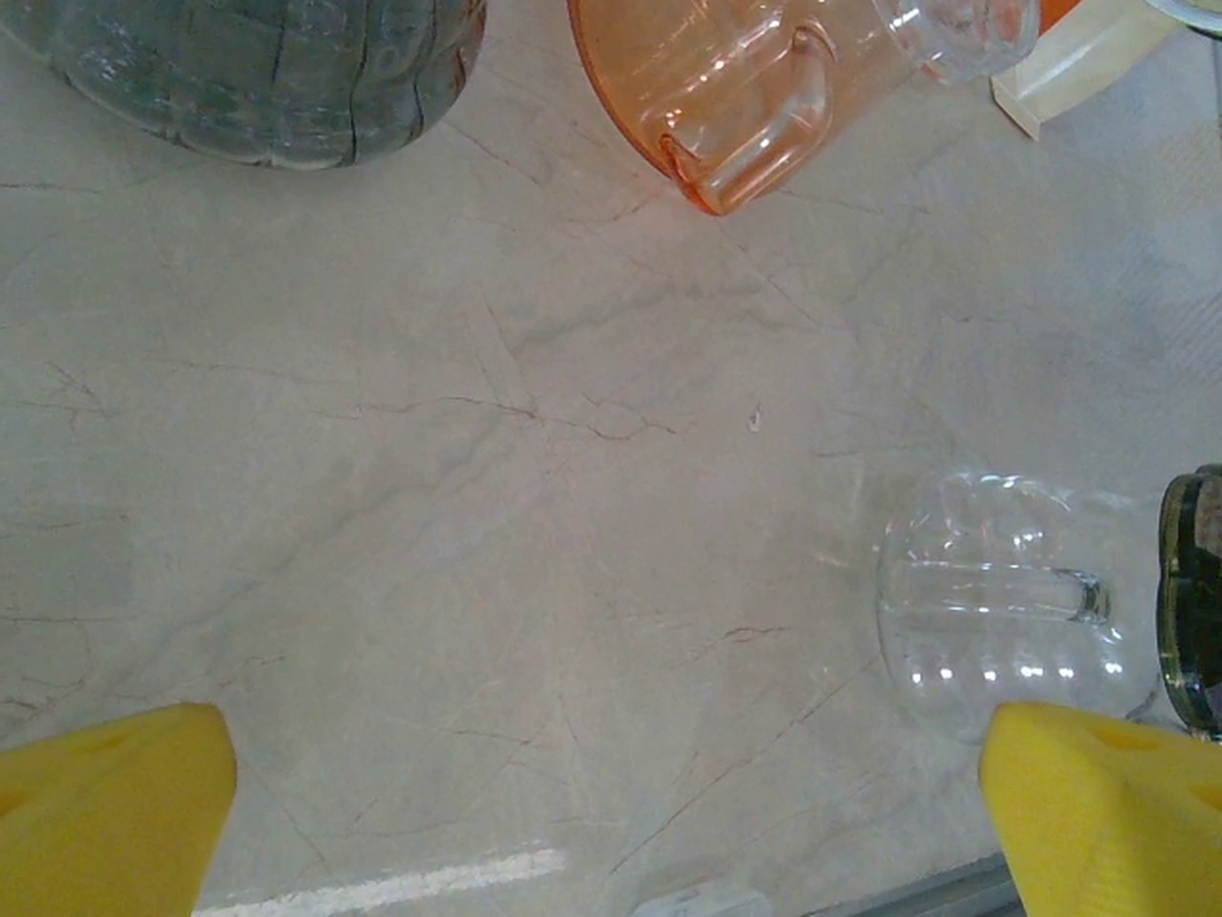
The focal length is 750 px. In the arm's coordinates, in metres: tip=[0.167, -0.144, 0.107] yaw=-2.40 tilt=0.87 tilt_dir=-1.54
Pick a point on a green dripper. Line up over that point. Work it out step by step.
Green dripper: at (1196, 595)
Spot straight below the gripper: (343, 675)
Error right in the picture ≈ 0.198 m
Error up in the picture ≈ 0.015 m
Picture right, in the arm's axes = (cos(yaw), sin(yaw)) = (cos(-2.40), sin(-2.40)) = (-0.737, -0.675)
Picture up, in the arm's axes = (-sin(yaw), cos(yaw)) = (0.675, -0.737)
Move = error right · picture right + error up · picture up = 0.198 · (-0.737, -0.675) + 0.015 · (0.675, -0.737) = (-0.136, -0.145) m
Goal = tip + move = (0.167, -0.144) + (-0.136, -0.145) = (0.031, -0.289) m
Distance to move = √((-0.136)² + (-0.145)²) = 0.199 m
Lined up before moving (within 0.02 m)? 0.199 ≥ 0.02, so no
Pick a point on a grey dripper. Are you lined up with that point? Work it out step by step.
Grey dripper: at (249, 67)
Spot straight below the gripper: (343, 675)
Error right in the picture ≈ -0.035 m
Error up in the picture ≈ 0.114 m
Picture right, in the arm's axes = (cos(yaw), sin(yaw)) = (cos(-2.40), sin(-2.40)) = (-0.737, -0.675)
Picture up, in the arm's axes = (-sin(yaw), cos(yaw)) = (0.675, -0.737)
Move = error right · picture right + error up · picture up = -0.035 · (-0.737, -0.675) + 0.114 · (0.675, -0.737) = (0.103, -0.060) m
Goal = tip + move = (0.167, -0.144) + (0.103, -0.060) = (0.270, -0.204) m
Distance to move = √(0.103² + (-0.060)²) = 0.119 m
Lined up (within 0.02 m)? 0.119 ≥ 0.02, so no
